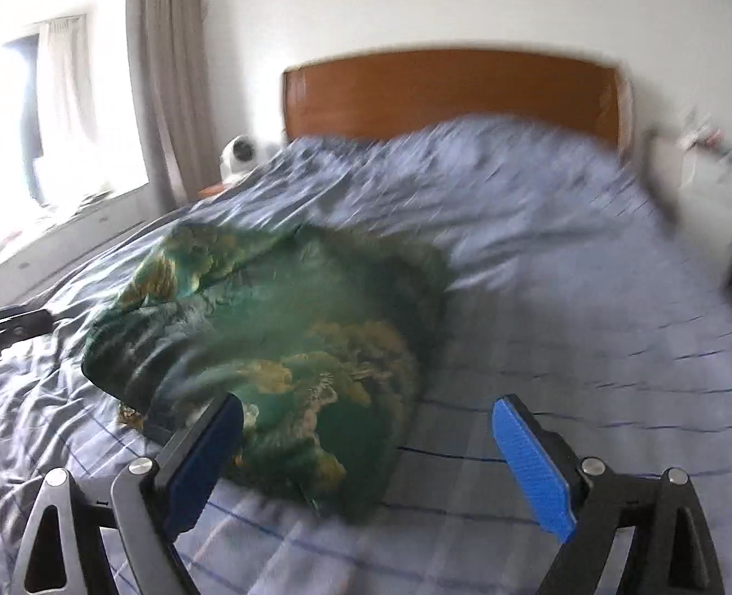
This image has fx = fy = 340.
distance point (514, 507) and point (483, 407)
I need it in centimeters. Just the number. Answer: 10.0
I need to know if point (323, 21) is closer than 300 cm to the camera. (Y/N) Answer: Y
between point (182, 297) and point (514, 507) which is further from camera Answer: point (182, 297)
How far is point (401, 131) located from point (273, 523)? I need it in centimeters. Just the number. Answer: 166.8
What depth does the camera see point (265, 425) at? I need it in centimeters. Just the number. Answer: 17.6
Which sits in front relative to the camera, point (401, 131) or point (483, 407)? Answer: point (483, 407)
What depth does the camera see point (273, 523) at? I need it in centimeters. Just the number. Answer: 19.1
